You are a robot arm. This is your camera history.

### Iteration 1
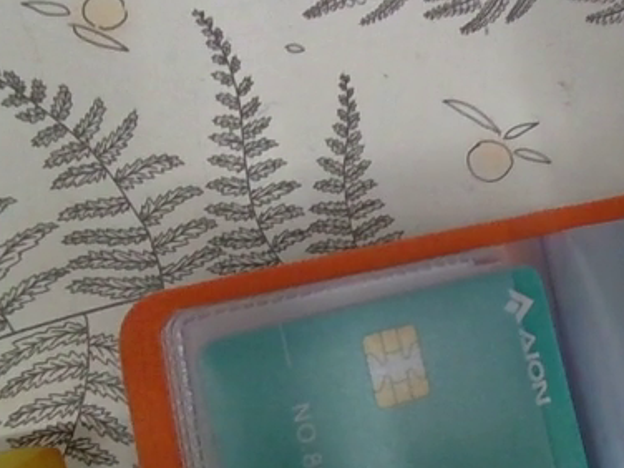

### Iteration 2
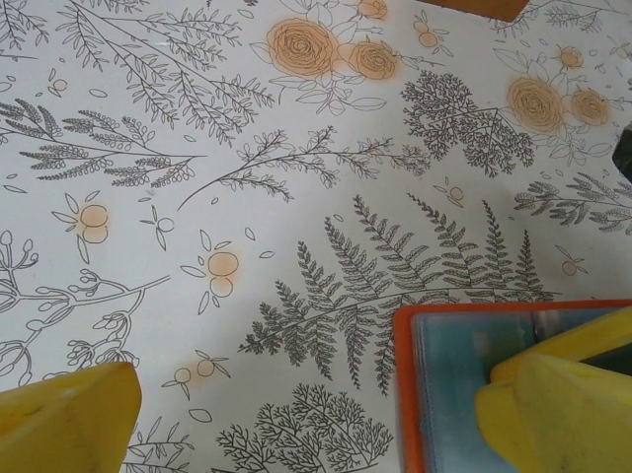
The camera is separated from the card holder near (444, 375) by 16.4 centimetres.
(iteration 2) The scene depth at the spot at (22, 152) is 16.4 centimetres.
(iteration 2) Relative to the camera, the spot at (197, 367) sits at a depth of 15.4 centimetres.
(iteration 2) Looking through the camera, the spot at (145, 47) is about 19.2 centimetres away.
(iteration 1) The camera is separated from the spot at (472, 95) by 11.8 centimetres.
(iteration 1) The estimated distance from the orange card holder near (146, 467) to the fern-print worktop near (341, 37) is 7.9 centimetres.
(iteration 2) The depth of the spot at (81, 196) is 16.4 centimetres.
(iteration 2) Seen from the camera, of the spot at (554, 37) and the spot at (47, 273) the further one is the spot at (554, 37).
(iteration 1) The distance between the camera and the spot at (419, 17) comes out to 12.0 centimetres.
